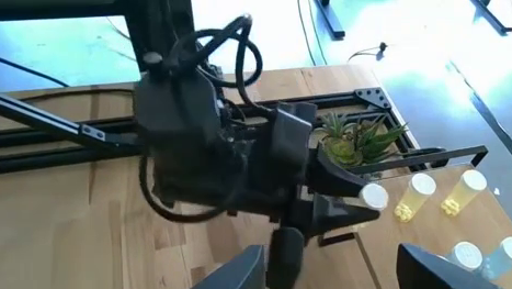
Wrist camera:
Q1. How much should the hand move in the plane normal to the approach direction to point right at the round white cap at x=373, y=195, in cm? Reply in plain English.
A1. Move the gripper 6.0cm to the right and 7.1cm down.

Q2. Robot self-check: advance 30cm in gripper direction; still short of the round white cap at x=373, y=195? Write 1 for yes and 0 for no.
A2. 0

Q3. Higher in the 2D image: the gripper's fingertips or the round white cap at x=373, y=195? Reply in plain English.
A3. In the 2D image, the round white cap at x=373, y=195 appears higher than the gripper's fingertips.

